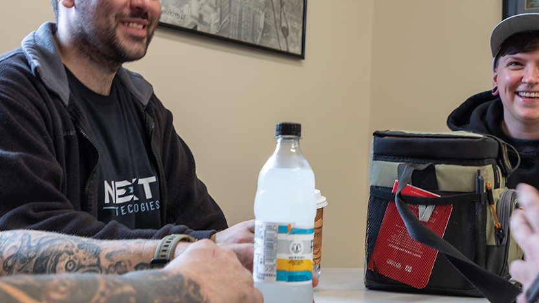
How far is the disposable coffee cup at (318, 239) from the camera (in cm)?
133.4
